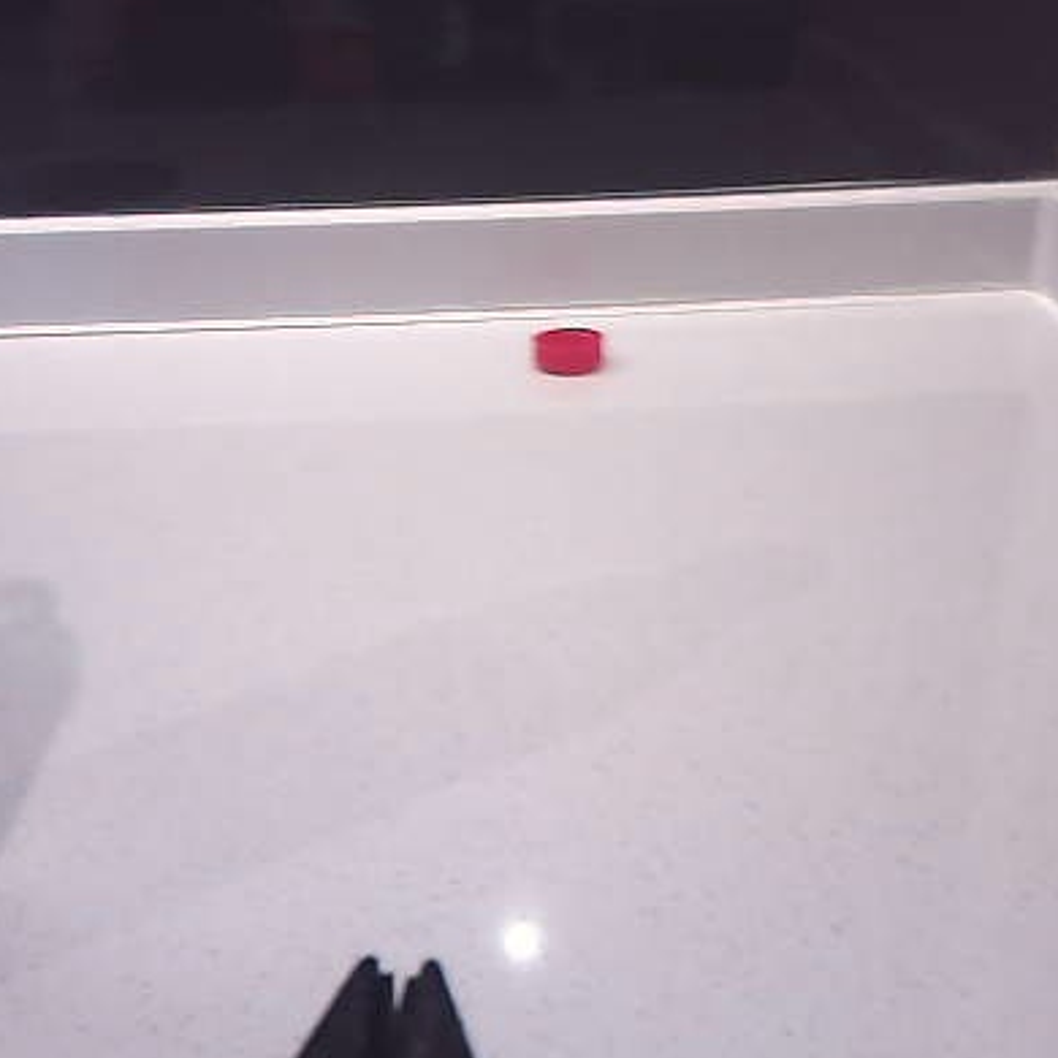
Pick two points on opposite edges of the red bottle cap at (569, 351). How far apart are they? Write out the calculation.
Real size ≈ 3.3 cm
Opposite edges: (533, 351), (606, 351)
Apparent size = 606 − 533 = 73 px
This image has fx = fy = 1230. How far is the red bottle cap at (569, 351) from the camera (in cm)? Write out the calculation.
Distance from the camera = focal length × real size / apparent size = 1230 × 3.3 / 73 = 55.6 cm
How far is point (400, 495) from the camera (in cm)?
44.0
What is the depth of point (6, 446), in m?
0.492
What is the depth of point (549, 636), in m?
0.352
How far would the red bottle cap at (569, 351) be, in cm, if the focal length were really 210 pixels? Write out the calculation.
Distance from the camera = focal length × real size / apparent size = 210 × 3.3 / 73 = 9.5 cm
